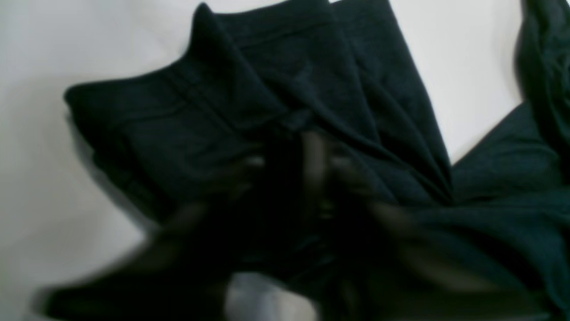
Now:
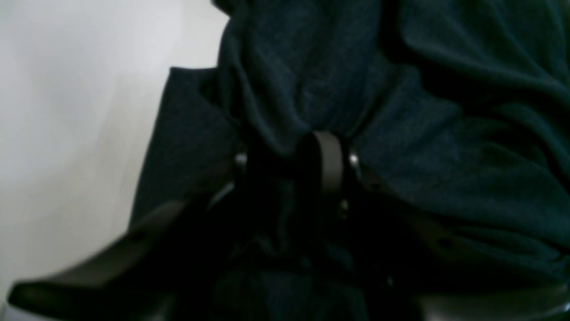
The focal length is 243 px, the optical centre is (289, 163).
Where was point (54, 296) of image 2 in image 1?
on the gripper
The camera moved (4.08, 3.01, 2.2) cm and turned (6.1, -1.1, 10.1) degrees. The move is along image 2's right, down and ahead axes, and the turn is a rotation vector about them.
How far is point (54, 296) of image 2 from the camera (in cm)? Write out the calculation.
Same point in image 1: it moves with the camera, so can't triangulate
Estimated depth ≈ 4.0 cm
